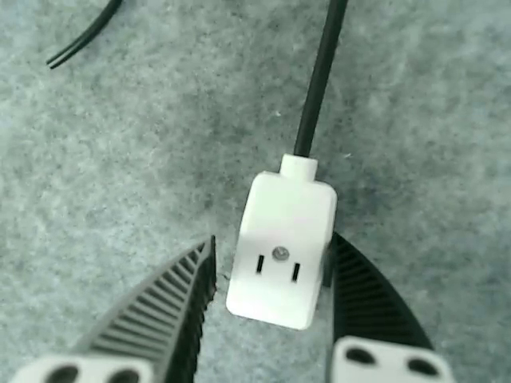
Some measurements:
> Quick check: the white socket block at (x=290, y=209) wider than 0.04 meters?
No.
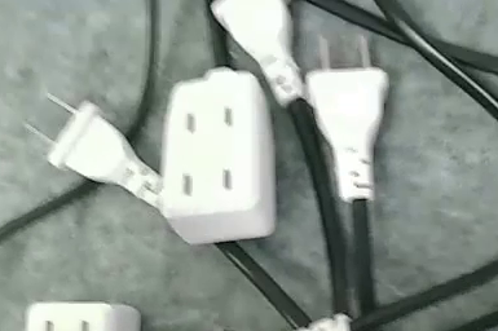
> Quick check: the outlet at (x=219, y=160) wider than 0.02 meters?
Yes.
